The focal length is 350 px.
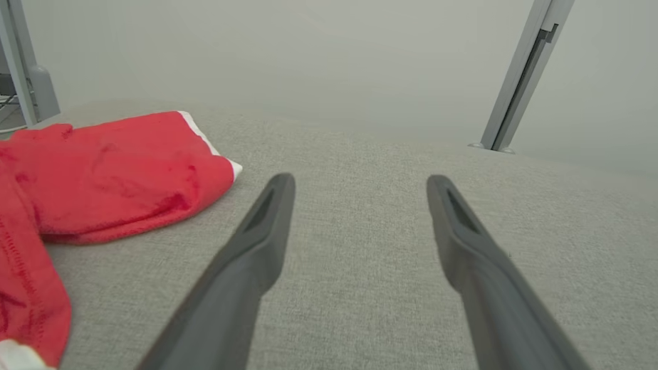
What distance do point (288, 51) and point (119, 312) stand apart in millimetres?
594

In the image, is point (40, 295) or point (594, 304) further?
point (594, 304)

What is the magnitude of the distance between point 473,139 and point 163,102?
580mm

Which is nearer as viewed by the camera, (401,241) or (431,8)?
(401,241)

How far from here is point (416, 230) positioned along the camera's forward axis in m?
0.28

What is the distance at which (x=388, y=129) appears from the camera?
0.75 metres

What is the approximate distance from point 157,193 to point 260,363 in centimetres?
13.9

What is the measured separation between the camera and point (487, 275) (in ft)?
0.22

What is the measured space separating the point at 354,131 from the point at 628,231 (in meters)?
0.31

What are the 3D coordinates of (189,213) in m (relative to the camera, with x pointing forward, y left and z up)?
(0.265, 0.099, -0.020)

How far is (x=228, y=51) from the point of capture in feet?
2.37

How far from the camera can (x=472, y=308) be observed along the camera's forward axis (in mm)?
70

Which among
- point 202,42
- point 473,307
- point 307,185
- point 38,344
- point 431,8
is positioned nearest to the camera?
point 473,307

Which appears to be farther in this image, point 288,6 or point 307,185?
point 288,6

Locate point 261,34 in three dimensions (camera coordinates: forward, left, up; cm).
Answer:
(68.8, 13.2, 29.7)

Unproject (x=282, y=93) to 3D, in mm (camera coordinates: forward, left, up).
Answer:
(750, 98, 195)

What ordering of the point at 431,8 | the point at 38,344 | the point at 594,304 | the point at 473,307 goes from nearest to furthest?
1. the point at 473,307
2. the point at 38,344
3. the point at 594,304
4. the point at 431,8

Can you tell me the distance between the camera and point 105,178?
26.0cm

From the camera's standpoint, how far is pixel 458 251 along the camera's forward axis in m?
0.08

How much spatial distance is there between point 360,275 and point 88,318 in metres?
0.16

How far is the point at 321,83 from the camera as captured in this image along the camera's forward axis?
722 mm

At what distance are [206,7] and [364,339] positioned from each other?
0.69 meters

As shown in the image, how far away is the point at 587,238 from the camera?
0.28m
